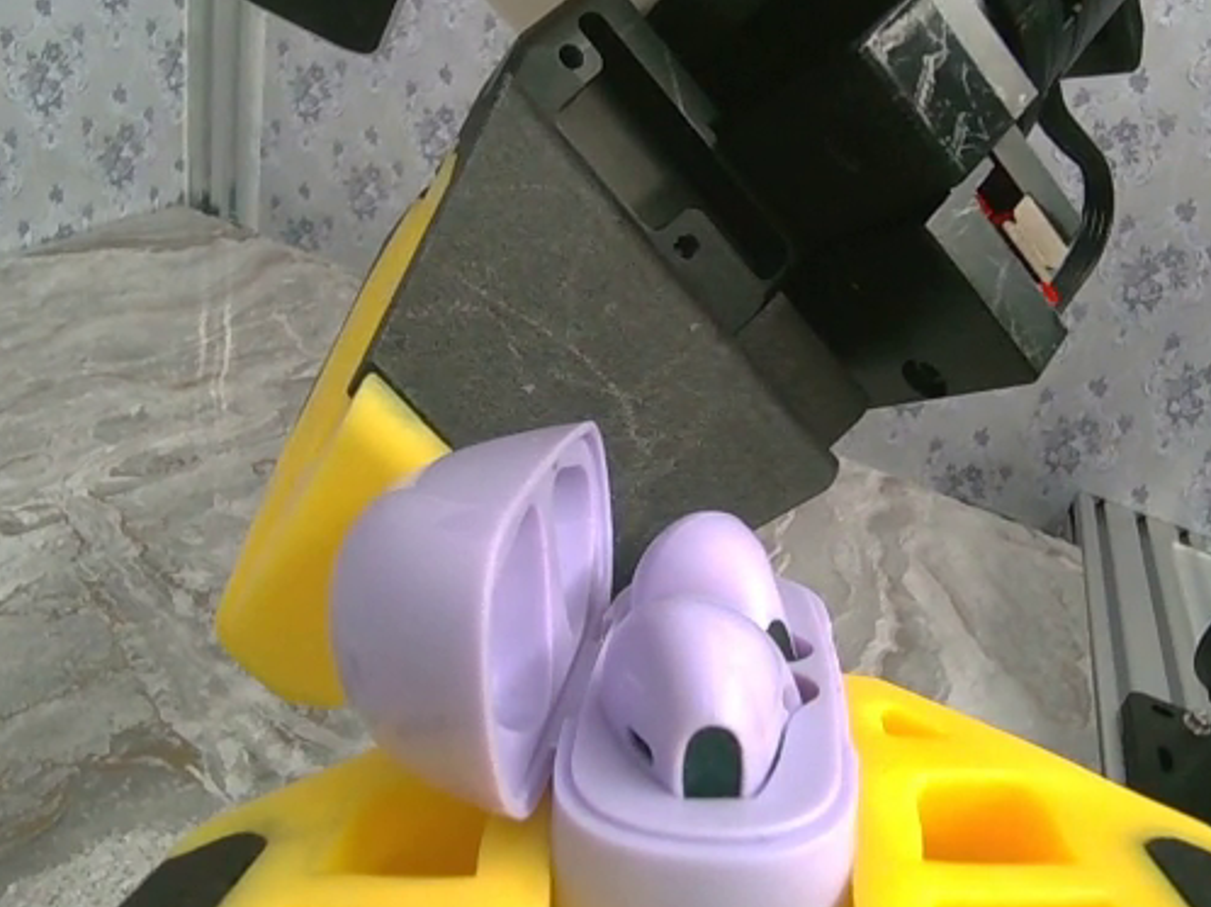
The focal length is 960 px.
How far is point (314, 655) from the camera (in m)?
0.102
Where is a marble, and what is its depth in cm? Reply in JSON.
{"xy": [103, 385], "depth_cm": 51.9}
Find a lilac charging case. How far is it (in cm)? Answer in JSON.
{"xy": [752, 864], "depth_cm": 5.4}
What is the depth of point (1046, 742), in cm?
45.3
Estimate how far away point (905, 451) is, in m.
0.718
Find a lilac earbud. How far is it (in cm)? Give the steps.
Position in the image: (699, 682)
Edge pixels: (603, 661), (781, 732)
Span in pixels = sqrt((781 - 603)^2 + (732 - 661)^2) = 192 px
Actual span: about 1.3 cm
Distance = focal length * actual span / span in pixels = 960 * 1.3 / 192 = 6.5 cm
